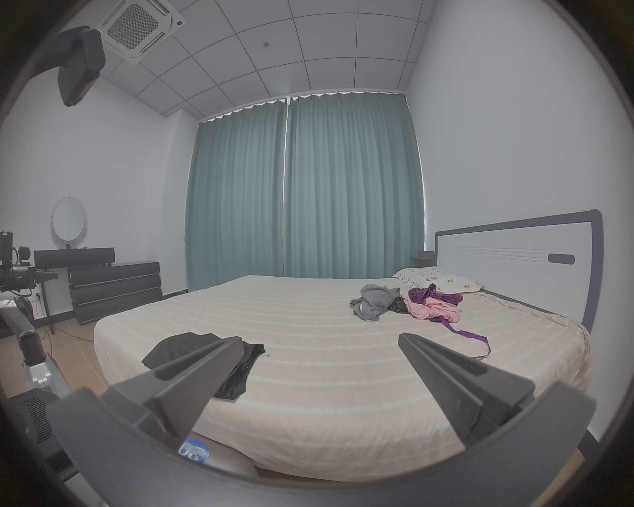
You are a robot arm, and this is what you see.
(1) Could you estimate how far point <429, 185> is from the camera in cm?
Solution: 163 cm
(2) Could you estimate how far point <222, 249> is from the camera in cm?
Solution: 216 cm
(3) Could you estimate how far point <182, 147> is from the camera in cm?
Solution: 195 cm
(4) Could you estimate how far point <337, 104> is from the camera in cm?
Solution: 184 cm
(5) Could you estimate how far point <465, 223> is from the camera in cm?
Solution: 108 cm
